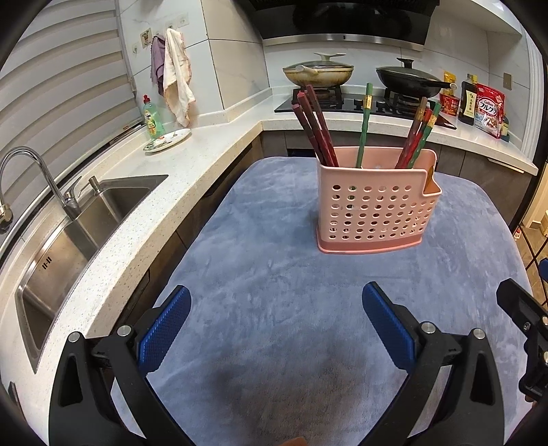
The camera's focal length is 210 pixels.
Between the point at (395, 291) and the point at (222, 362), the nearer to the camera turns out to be the point at (222, 362).
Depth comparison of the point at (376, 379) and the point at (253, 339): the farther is the point at (253, 339).
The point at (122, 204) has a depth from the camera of 57 cm.
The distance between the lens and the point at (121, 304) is 25 cm.
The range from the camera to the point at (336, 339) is 22 cm.
